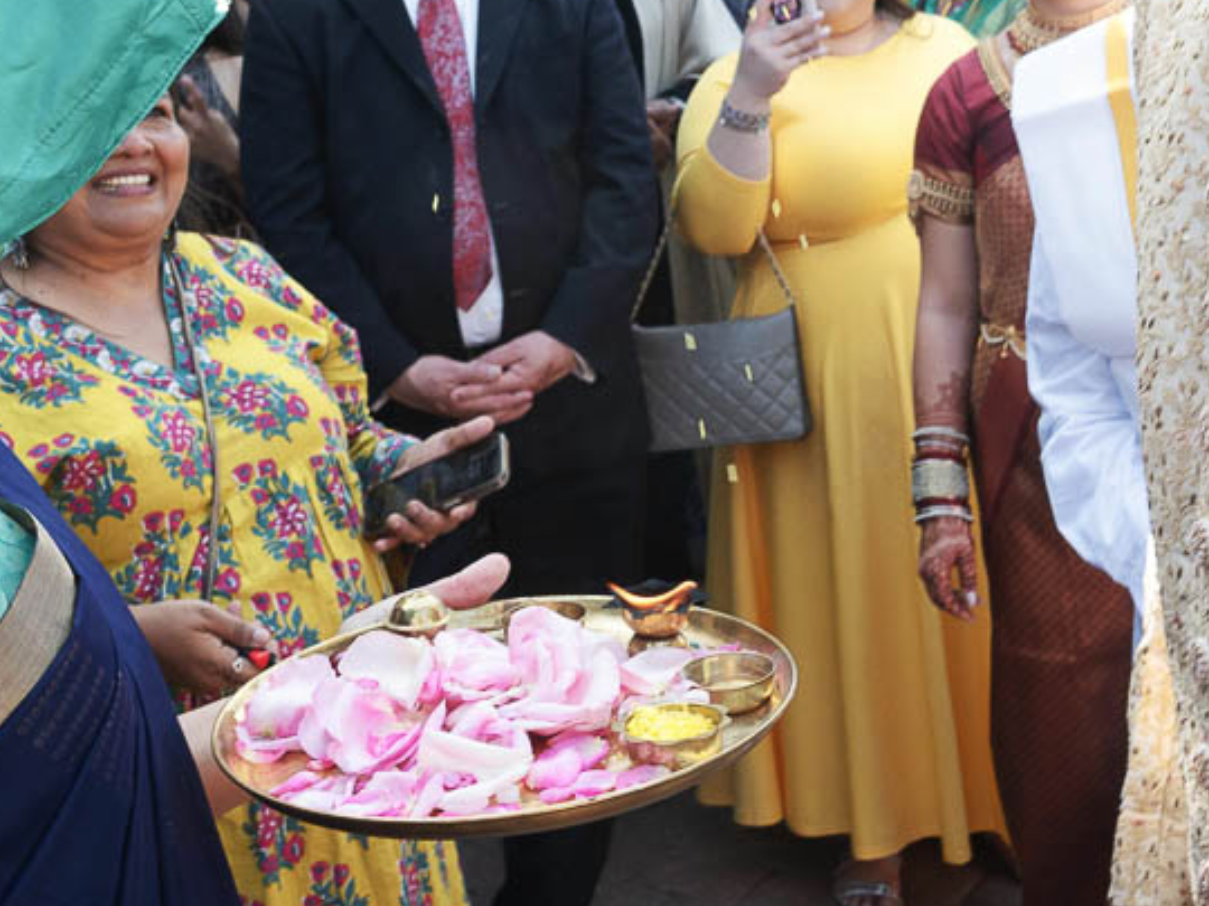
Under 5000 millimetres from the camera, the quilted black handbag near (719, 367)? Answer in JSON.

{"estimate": true}

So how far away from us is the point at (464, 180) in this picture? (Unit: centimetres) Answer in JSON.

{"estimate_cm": 288.0}

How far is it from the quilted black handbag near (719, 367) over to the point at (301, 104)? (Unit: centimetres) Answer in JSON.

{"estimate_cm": 60.5}

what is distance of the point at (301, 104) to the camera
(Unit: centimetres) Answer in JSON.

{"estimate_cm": 285.9}

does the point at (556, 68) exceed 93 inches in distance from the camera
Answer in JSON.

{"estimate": true}

